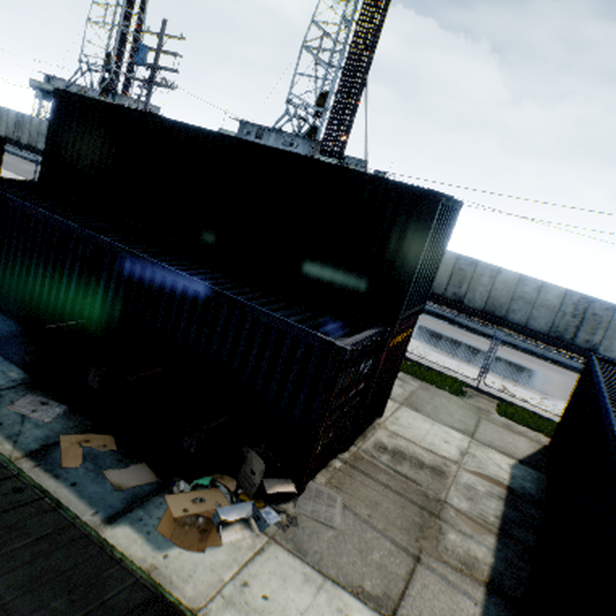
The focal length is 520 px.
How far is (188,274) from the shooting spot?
431 inches

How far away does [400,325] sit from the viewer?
477 inches

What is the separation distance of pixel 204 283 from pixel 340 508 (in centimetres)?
495

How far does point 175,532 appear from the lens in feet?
26.0

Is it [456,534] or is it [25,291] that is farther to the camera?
[25,291]

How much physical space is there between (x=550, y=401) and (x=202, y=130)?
16.2 metres

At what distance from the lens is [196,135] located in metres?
13.1

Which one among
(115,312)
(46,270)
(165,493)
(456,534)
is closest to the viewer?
(165,493)

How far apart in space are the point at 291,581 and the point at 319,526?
4.81 feet

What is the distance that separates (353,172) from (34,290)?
8314mm

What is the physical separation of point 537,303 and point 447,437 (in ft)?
63.6

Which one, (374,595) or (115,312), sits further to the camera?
(115,312)

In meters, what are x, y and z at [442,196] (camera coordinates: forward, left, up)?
(10.69, -2.69, 2.30)

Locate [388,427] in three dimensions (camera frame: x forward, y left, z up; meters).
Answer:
(13.91, -2.03, -3.06)

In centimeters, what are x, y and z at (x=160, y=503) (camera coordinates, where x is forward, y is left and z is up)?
(839, 241, -314)

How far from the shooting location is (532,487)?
1331 centimetres

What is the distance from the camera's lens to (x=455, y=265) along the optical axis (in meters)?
32.6

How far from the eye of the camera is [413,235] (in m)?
11.1

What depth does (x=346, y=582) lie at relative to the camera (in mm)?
8195

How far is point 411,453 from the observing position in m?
12.9

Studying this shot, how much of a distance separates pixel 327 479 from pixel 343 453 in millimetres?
1275

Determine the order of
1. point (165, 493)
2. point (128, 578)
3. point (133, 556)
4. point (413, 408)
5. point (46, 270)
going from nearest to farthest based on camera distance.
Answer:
point (128, 578) → point (133, 556) → point (165, 493) → point (46, 270) → point (413, 408)

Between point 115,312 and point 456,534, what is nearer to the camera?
point 456,534
